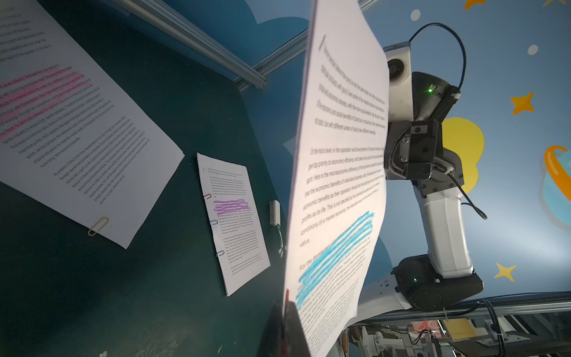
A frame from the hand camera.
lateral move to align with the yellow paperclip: 23.3cm left
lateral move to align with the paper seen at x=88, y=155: 25.5cm left
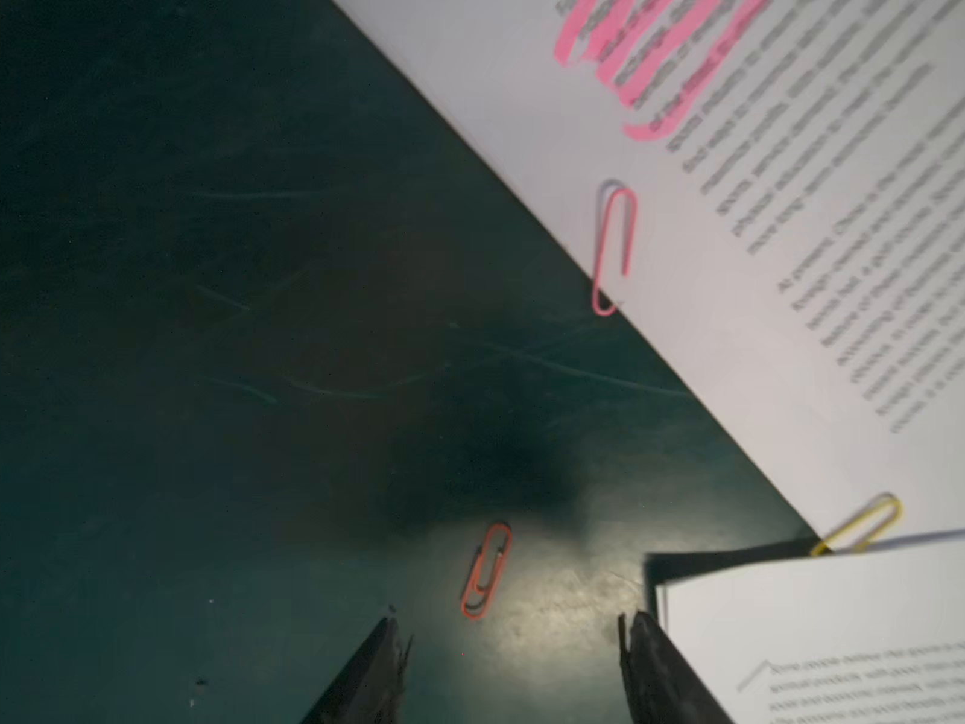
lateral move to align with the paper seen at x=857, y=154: 8.6cm right
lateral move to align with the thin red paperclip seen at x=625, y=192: 2.7cm right
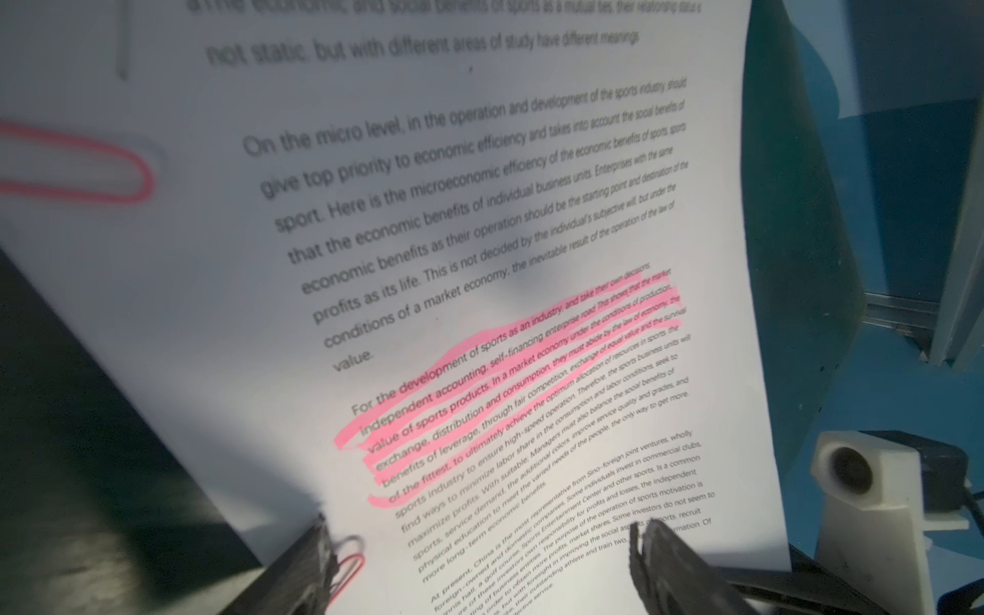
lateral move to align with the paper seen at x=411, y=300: 1.9cm left
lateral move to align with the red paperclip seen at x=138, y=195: 5.7cm left
